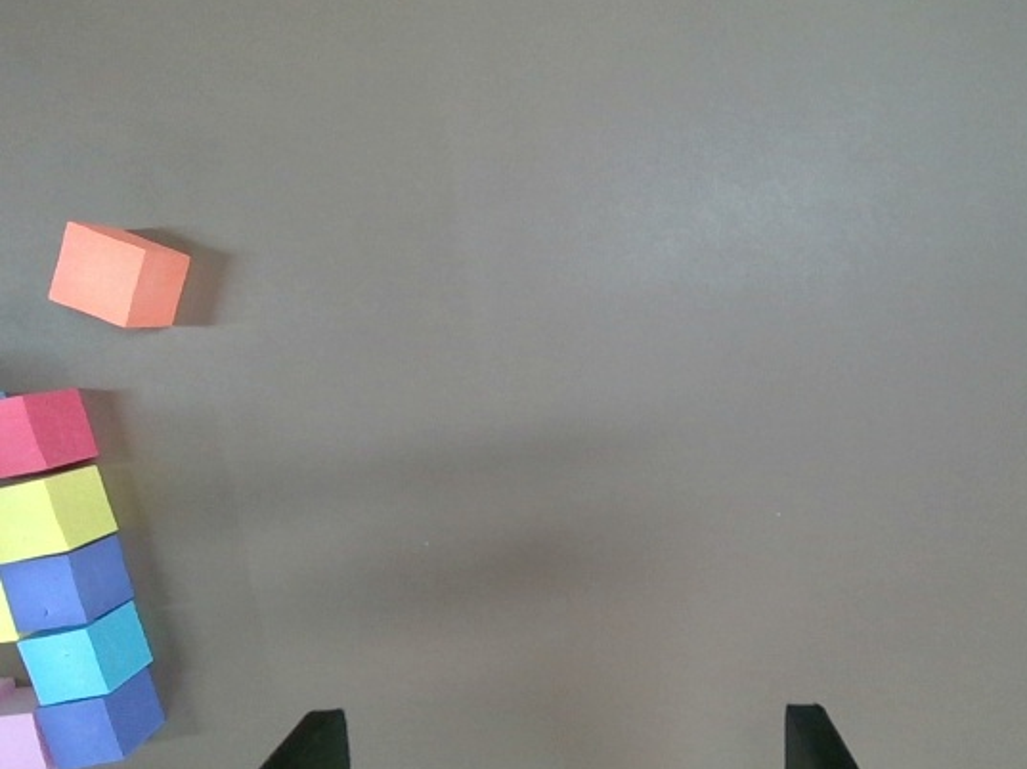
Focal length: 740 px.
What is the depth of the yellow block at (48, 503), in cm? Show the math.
Physical size ≈ 6.0 cm
Edges: (43, 478), (60, 551)
Apparent size = √((60 - 43)² + (551 - 478)²) = 75 px
Distance from the camera = focal length × physical size / apparent size = 740 × 6.0 / 75 = 59.2 cm
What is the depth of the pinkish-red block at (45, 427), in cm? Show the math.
Physical size ≈ 6.1 cm
Edges: (41, 393), (50, 469)
Apparent size = √((50 - 41)² + (469 - 393)²) = 77 px
Distance from the camera = focal length × physical size / apparent size = 740 × 6.1 / 77 = 58.6 cm
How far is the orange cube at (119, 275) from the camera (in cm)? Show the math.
Physical size ≈ 6.8 cm
Edges: (107, 320), (131, 234)
Apparent size = √((131 - 107)² + (320 - 234)²) = 89 px
Distance from the camera = focal length × physical size / apparent size = 740 × 6.8 / 89 = 56.5 cm
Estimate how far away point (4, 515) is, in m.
0.584
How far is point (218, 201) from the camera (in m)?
0.597
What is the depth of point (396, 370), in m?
0.620
